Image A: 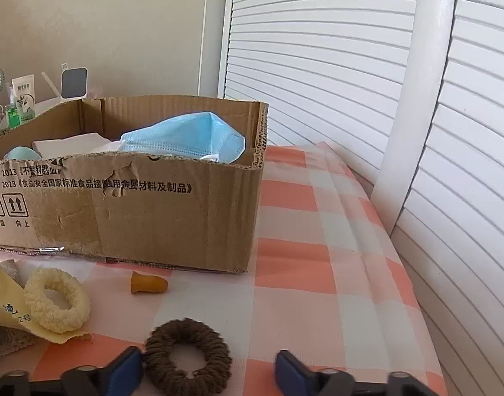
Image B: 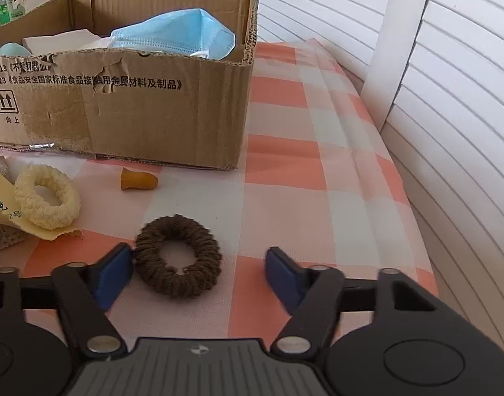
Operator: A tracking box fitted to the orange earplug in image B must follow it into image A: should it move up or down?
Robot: down
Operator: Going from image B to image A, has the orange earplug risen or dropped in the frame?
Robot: dropped
